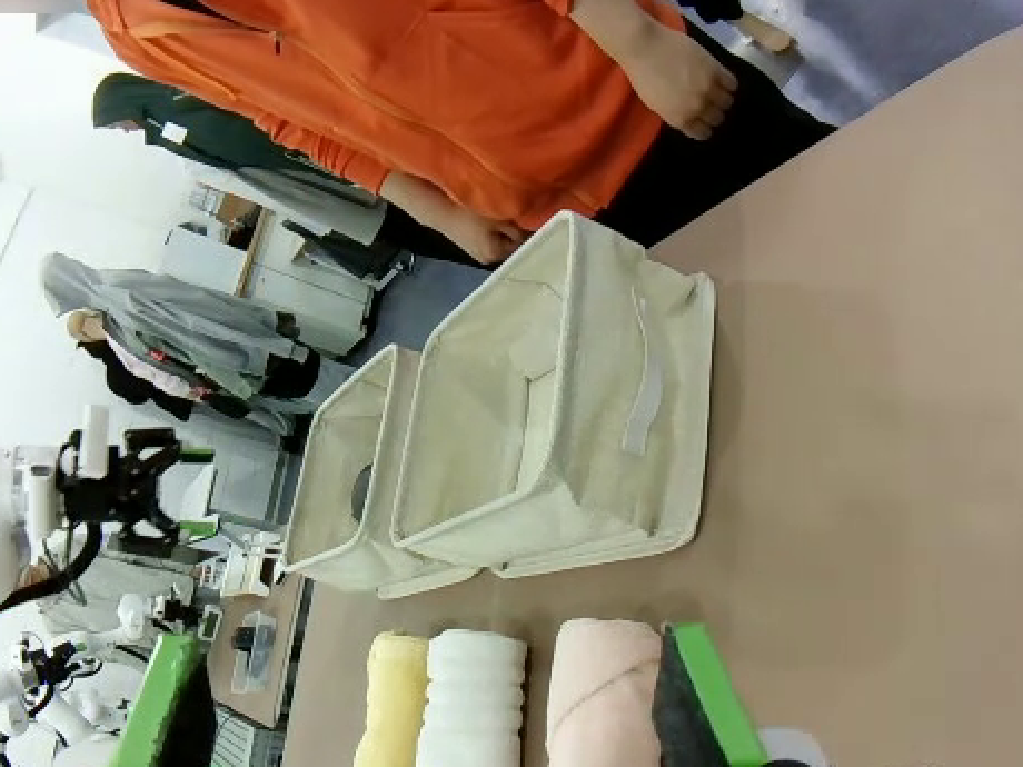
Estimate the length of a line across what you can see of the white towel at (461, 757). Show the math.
Real span ≈ 8.1 cm
Endpoints: (419, 752), (518, 764)
Span in the image = sqrt((518 - 419)^2 + (764 - 752)^2) = 100 px
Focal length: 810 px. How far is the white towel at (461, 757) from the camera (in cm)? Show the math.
Distance = focal length * real span / span in the image = 810 * 8.1 / 100 = 65.6 cm
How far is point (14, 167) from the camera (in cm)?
527.8
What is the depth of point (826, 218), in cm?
50.2
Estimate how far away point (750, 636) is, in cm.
46.7
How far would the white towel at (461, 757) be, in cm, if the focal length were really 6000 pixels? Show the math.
Distance = focal length * real span / span in the image = 6000 * 8.1 / 100 = 486.0 cm
